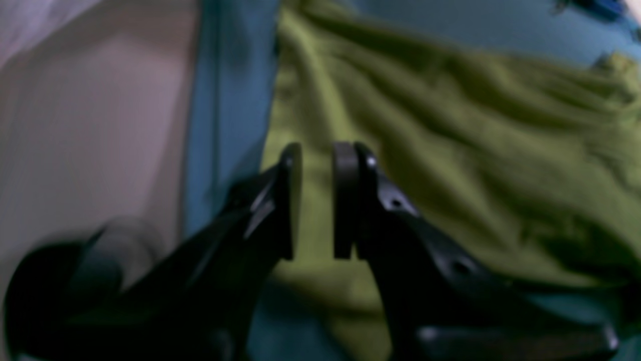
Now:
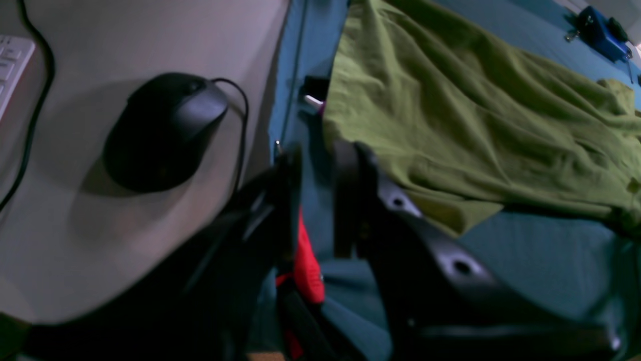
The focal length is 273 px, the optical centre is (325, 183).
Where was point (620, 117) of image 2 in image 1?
[633, 104]
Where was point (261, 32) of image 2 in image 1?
[160, 129]
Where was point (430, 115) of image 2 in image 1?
[404, 186]
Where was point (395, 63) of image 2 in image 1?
[346, 123]
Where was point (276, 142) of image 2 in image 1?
hidden
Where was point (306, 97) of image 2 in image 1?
hidden
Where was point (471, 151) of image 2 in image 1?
[463, 222]
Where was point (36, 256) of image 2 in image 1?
out of view
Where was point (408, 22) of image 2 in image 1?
[357, 56]
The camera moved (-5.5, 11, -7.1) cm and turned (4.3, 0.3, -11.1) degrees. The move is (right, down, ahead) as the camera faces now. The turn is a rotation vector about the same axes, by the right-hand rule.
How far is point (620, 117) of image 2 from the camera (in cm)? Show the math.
In image 1: (633, 104)
Lens distortion: too large to triangulate
Depth ≈ 42.8 cm
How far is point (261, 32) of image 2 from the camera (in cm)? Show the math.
In image 1: (160, 129)
Lens distortion: small
Corrected for the turn = (160, 129) rotated by (-4.3, -0.3, 11.1) degrees = (172, 119)
Disparity in x = 172 − 261 = -89 px
Pixels from centre = 172 − 325 = -153 px
Depth = (focal length × move right − pixels from centre × move ahead) / disparity = (273 × (-5.5) − (-153) × (-7.1)) / (-89) = (-1501.5 − 1086.3) / (-89) = -2587.8 / (-89) = 29.1 cm
